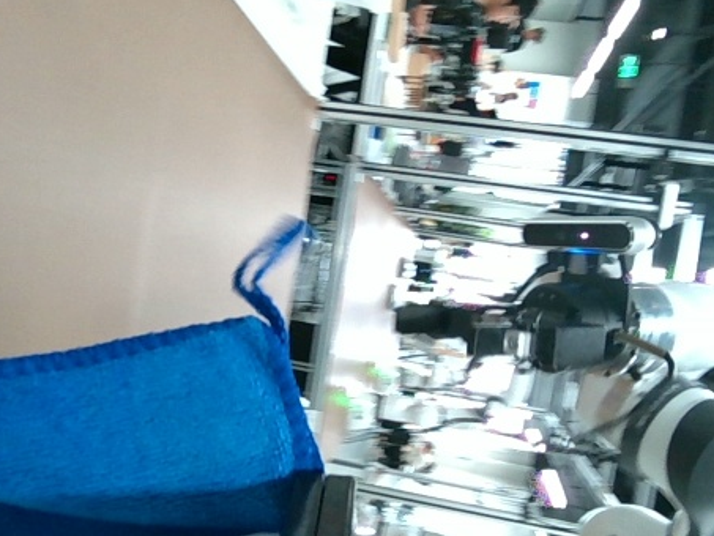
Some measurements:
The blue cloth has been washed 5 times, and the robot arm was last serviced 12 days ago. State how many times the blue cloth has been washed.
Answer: 5 times
Range to the point at (x=150, y=139), in centimetres? Return JSON.
Answer: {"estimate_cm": 81.6}
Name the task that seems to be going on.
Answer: Handling a blue cloth
Relative to the point at (x=51, y=290), how far back does the point at (x=240, y=257) sit, in centimetres? Return JSON.
Answer: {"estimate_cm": 53.7}
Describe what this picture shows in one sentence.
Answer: A blue cloth with a loop at its corner is at a gripper beside a light tan surface, with another robot arm, metal framing and people in a busy indoor workspace behind it, all seen sideways.
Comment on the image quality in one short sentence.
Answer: The background is blurry and overexposed in places.
Which sits in front relative to the camera, the point at (x=528, y=139) or the towel seen at (x=59, y=440)? Return JSON.
Answer: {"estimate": "towel seen at (x=59, y=440)"}
